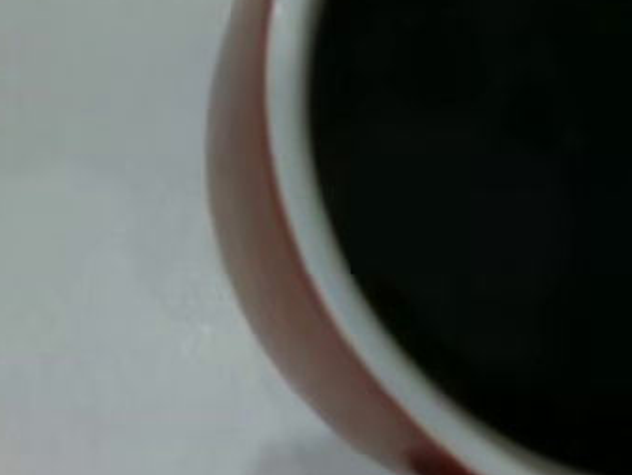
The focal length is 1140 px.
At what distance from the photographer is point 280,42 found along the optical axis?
120 millimetres

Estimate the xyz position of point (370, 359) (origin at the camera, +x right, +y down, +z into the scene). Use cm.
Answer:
(0.5, 1.2, 11.1)

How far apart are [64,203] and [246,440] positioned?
0.053m

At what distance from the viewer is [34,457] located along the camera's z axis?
20.0 centimetres

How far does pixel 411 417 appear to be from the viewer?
0.110 meters

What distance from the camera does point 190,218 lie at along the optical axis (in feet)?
0.667

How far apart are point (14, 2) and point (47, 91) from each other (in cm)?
1.7

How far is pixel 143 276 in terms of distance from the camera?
0.664 feet

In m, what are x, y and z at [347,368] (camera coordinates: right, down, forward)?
(0.003, 0.013, 0.117)

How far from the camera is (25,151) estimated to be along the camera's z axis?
0.660ft

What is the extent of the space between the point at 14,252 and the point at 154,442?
0.139 ft

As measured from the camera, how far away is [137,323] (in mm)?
202

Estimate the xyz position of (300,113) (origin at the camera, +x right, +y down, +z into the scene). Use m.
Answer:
(-0.002, -0.013, 0.119)

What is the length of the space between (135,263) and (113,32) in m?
0.042

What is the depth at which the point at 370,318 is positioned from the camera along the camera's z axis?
113 mm

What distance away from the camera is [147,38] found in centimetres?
20.4

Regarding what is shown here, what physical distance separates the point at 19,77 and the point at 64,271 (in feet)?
0.117

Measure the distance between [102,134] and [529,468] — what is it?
0.384ft
